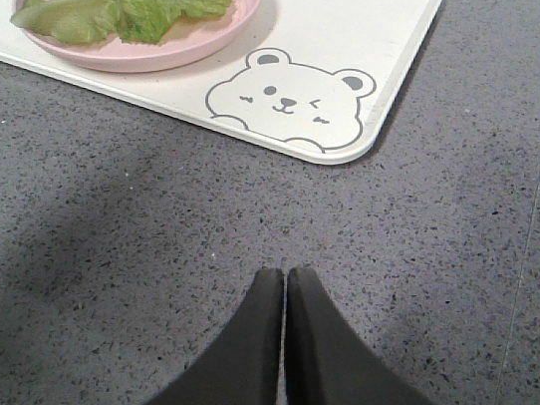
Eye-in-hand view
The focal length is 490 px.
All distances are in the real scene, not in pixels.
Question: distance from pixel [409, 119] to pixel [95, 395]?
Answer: 25.0cm

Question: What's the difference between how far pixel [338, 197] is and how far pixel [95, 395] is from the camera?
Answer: 6.8cm

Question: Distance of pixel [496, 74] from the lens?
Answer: 36.4cm

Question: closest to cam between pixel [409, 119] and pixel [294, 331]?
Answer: pixel [294, 331]

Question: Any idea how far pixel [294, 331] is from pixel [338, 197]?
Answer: 20.2cm

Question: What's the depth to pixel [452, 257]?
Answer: 26.3cm

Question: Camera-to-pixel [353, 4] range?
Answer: 43.5cm

